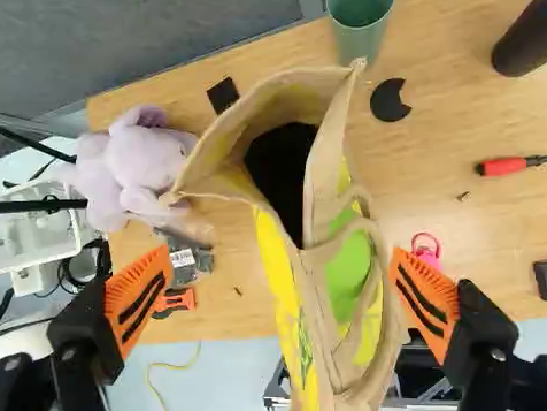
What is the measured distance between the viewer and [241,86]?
1.844ft

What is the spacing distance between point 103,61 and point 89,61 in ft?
0.093

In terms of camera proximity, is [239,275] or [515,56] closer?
[515,56]

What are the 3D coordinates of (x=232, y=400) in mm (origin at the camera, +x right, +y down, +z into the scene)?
(-204, 975, 1411)

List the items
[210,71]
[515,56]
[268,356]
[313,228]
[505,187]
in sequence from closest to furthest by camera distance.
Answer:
[313,228] → [515,56] → [505,187] → [210,71] → [268,356]

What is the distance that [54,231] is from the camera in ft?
2.750

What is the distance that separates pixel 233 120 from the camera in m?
0.252

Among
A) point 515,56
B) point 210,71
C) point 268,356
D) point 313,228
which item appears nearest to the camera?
point 313,228

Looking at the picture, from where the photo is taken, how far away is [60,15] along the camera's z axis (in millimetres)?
446

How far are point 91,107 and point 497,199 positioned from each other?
88.6cm

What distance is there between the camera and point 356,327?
31.1cm

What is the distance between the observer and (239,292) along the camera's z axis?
59.1 cm

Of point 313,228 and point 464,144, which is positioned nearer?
point 313,228

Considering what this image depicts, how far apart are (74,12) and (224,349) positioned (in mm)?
1416

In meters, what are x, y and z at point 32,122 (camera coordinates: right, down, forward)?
(-0.716, -0.246, 0.807)

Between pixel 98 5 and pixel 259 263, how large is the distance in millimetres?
539

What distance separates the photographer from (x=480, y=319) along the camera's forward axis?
0.113 m

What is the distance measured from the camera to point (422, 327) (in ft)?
0.461

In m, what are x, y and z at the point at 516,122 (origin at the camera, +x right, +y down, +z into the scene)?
(0.406, -0.138, 0.438)

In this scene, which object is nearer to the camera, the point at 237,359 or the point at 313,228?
the point at 313,228

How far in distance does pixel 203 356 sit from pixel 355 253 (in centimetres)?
133.0

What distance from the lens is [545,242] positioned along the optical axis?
1.437 feet

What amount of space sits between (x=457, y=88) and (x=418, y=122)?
0.084 m
